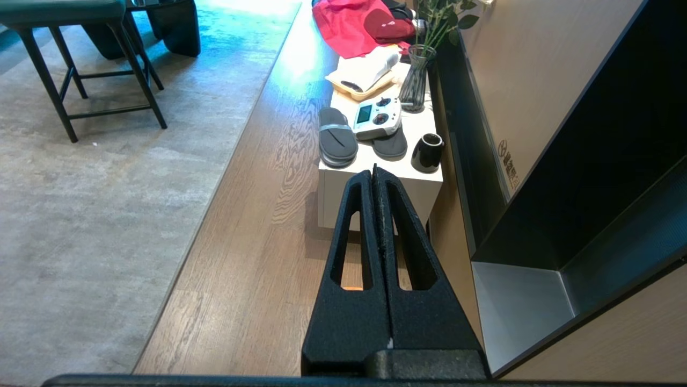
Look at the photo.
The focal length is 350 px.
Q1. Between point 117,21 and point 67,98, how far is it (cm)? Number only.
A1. 81.6

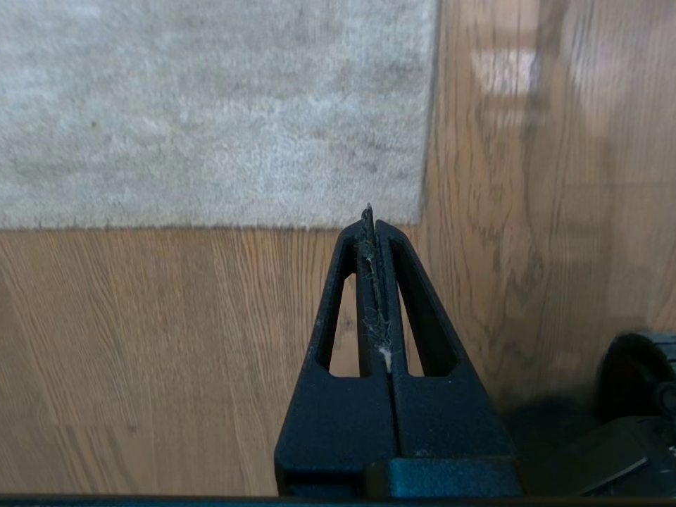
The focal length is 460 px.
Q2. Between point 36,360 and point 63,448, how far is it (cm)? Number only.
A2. 14.8

